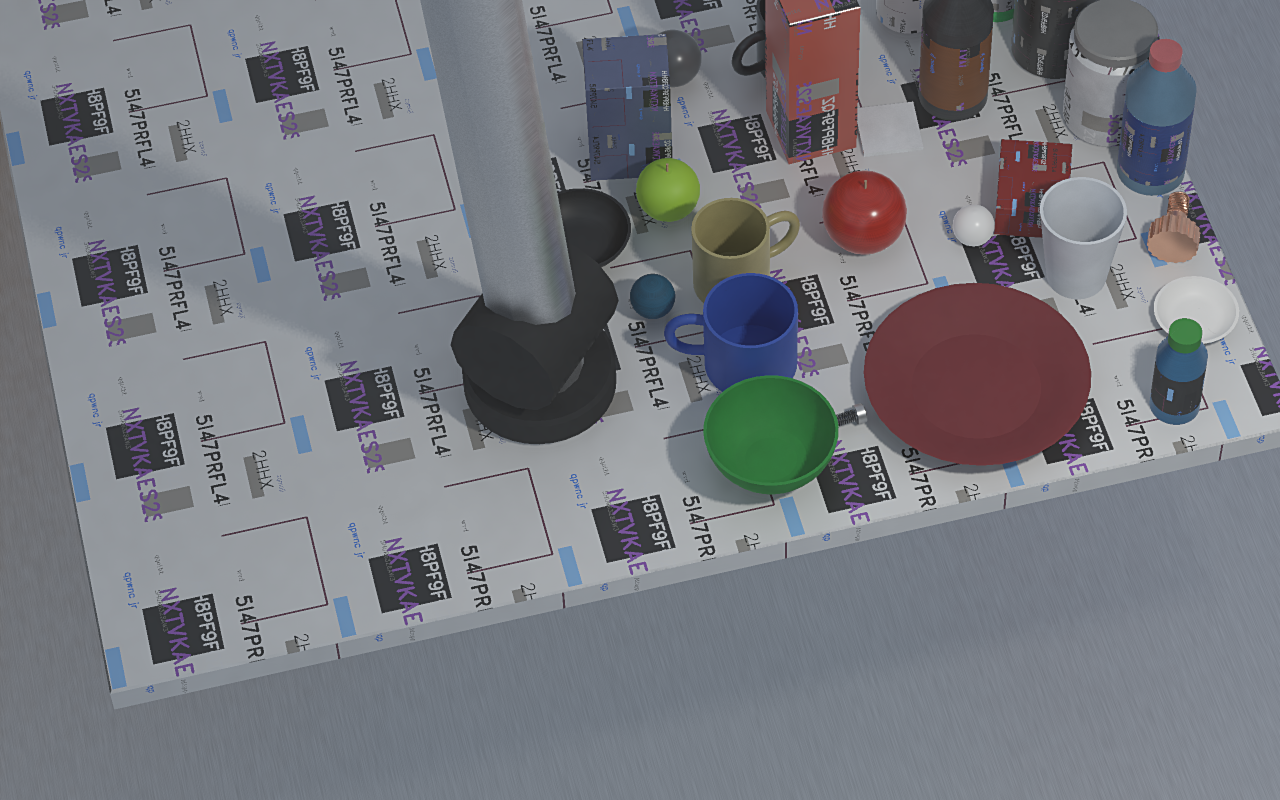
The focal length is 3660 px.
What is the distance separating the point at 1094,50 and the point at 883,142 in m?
0.233

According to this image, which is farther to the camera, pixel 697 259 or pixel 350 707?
pixel 350 707

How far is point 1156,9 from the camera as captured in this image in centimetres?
449.1

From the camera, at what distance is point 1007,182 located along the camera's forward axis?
11.427 feet

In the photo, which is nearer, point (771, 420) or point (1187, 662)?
point (771, 420)

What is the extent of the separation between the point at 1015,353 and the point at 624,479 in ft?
1.271

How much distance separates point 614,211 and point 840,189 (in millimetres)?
222

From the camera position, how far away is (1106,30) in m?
3.473

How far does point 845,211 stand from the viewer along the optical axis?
343.8 cm

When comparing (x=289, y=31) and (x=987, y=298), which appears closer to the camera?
(x=987, y=298)

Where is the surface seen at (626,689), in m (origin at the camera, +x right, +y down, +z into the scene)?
(-0.015, 0.312, 3.940)

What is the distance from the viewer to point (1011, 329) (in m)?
3.420

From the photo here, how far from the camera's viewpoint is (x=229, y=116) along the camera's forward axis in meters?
3.614

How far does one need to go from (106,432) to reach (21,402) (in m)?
0.827

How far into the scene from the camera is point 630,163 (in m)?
3.533

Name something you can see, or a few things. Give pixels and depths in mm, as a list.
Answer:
- box (1027, 183): 3481 mm
- cup (1080, 234): 3460 mm

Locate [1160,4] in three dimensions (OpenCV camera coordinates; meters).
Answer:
(0.639, -0.486, 4.496)

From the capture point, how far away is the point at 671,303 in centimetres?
342.9
